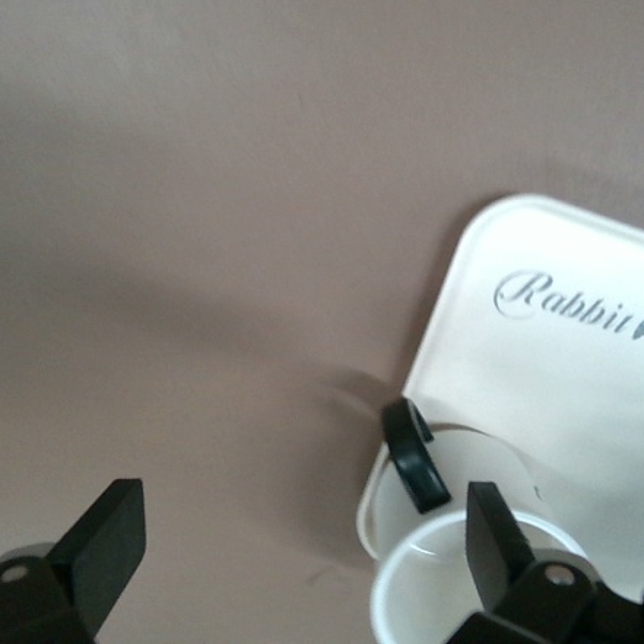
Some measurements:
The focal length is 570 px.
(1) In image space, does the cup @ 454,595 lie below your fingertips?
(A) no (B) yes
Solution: B
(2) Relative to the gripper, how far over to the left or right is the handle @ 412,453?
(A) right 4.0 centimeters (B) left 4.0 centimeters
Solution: A
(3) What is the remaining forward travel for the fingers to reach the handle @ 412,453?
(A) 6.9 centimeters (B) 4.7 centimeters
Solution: A
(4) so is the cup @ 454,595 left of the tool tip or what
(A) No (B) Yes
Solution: A
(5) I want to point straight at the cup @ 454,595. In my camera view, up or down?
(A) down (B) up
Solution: A
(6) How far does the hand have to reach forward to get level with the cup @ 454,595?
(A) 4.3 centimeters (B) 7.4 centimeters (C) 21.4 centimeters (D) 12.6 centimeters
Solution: B
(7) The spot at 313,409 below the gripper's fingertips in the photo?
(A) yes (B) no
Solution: B
